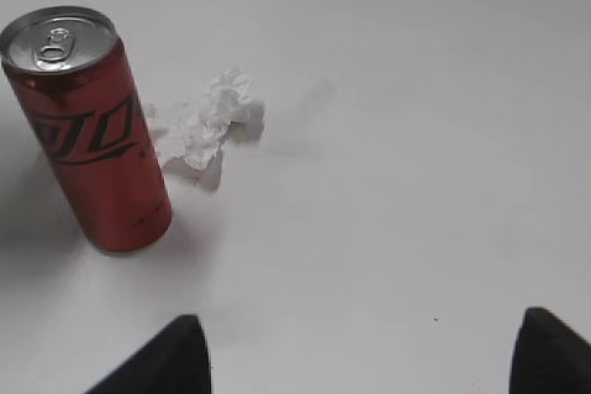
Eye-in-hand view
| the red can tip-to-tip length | 144 mm |
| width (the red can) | 54 mm |
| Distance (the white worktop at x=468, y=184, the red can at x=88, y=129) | 253 mm |
